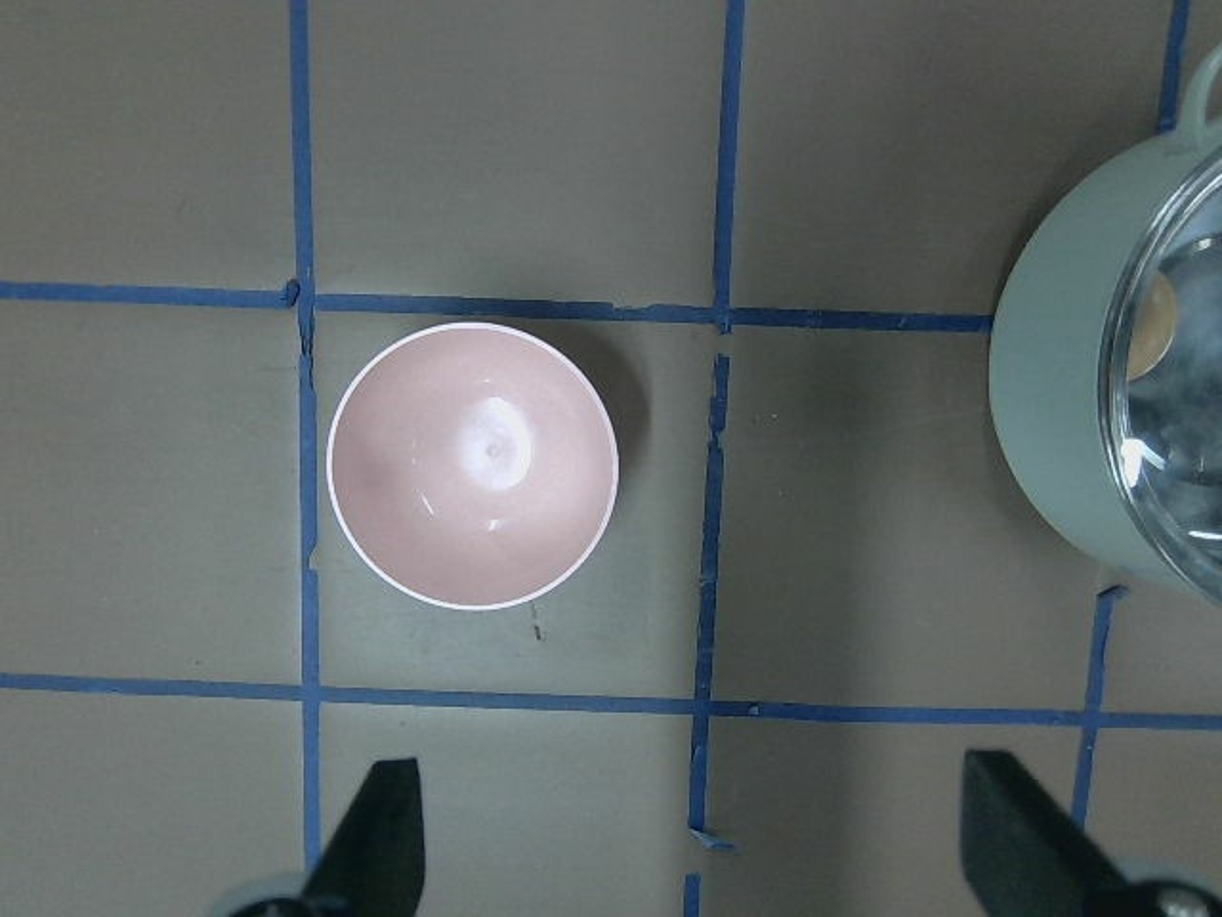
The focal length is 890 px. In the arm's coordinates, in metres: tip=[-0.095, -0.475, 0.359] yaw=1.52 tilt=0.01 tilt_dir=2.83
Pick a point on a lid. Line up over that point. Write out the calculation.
Lid: at (1159, 363)
Going straight down, the gripper lands at: (640, 496)
Error right in the picture ≈ 0.273 m
Error up in the picture ≈ 0.071 m
Picture right, in the arm's axes = (cos(yaw), sin(yaw)) = (cos(1.52), sin(1.52)) = (0.051, 0.999)
Picture up, in the arm's axes = (-sin(yaw), cos(yaw)) = (-0.999, 0.051)
Move = error right · picture right + error up · picture up = 0.273 · (0.051, 0.999) + 0.071 · (-0.999, 0.051) = (-0.057, 0.276) m
New position = tip + move = (-0.095, -0.475) + (-0.057, 0.276) = (-0.152, -0.199) m
Distance to move = √((-0.057)² + 0.276²) = 0.282 m
Lined up already (within 0.02 m)? 0.282 ≥ 0.02, so no
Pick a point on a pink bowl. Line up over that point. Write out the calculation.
Pink bowl: at (472, 459)
Going straight down, the gripper lands at: (640, 496)
Error right in the picture ≈ -0.096 m
Error up in the picture ≈ 0.024 m
Picture right, in the arm's axes = (cos(yaw), sin(yaw)) = (cos(1.52), sin(1.52)) = (0.051, 0.999)
Picture up, in the arm's axes = (-sin(yaw), cos(yaw)) = (-0.999, 0.051)
Move = error right · picture right + error up · picture up = -0.096 · (0.051, 0.999) + 0.024 · (-0.999, 0.051) = (-0.029, -0.095) m
New position = tip + move = (-0.095, -0.475) + (-0.029, -0.095) = (-0.124, -0.570) m
Distance to move = √((-0.029)² + (-0.095)²) = 0.099 m
Lined up already (within 0.02 m)? 0.099 ≥ 0.02, so no
